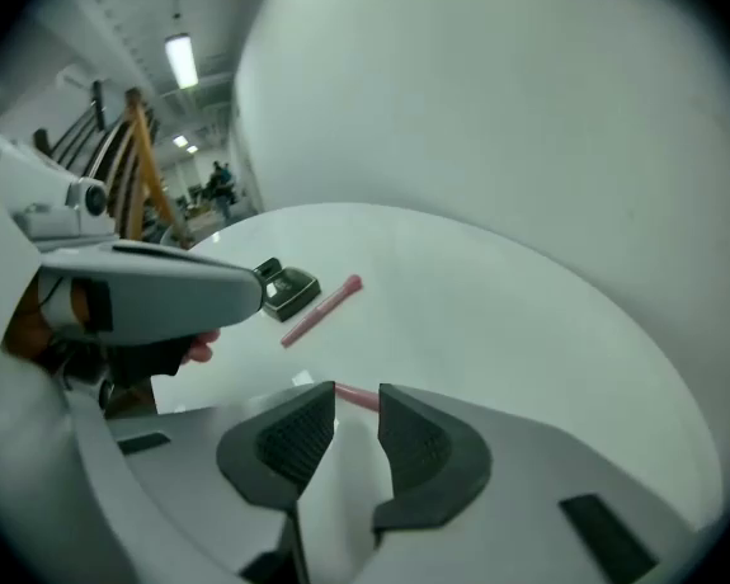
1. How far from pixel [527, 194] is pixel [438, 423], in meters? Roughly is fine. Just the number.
0.37
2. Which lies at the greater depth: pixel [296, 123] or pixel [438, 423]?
pixel [296, 123]
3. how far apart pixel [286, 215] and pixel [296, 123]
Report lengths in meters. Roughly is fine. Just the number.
0.68
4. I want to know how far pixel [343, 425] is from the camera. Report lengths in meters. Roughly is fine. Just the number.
0.12
